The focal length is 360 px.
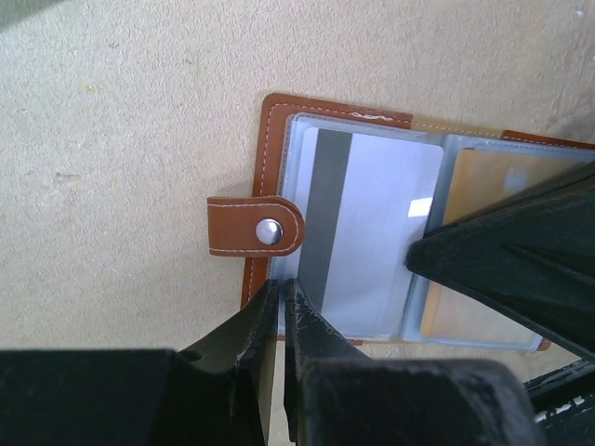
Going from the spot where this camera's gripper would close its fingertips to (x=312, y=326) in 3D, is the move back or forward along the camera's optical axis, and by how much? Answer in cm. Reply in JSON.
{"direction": "back", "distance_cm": 5.6}

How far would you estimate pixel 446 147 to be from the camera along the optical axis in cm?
14.3

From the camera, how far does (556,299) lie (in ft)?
0.406

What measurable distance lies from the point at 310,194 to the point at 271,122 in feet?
0.101

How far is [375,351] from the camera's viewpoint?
0.176m

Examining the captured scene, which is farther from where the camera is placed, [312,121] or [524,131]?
[524,131]

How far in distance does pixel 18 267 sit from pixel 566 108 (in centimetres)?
23.4

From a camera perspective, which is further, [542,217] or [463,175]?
[463,175]

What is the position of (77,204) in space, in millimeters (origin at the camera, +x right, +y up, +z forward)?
(-84, 8, 135)

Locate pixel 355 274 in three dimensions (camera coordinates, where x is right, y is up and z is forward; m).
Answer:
(0.022, -0.020, 0.152)

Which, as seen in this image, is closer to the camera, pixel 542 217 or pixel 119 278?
pixel 542 217

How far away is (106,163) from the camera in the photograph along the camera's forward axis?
132 mm

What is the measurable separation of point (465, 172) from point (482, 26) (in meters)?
0.056

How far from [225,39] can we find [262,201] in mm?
59

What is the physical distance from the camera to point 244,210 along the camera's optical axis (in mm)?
125

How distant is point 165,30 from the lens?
0.122 m

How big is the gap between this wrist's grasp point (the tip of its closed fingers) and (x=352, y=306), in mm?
33

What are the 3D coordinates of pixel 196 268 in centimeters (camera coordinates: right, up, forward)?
(-4.4, -1.8, 14.9)

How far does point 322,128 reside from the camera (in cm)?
13.3

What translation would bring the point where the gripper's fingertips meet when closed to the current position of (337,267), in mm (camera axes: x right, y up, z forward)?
(23, 8, 2)

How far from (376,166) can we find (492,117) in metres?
0.057

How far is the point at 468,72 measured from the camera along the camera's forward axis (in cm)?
14.3

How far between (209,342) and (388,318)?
3.93 inches

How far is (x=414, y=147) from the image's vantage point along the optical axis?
0.137 m

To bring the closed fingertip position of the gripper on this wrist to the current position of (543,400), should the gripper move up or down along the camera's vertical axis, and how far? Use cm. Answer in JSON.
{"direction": "down", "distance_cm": 7.6}
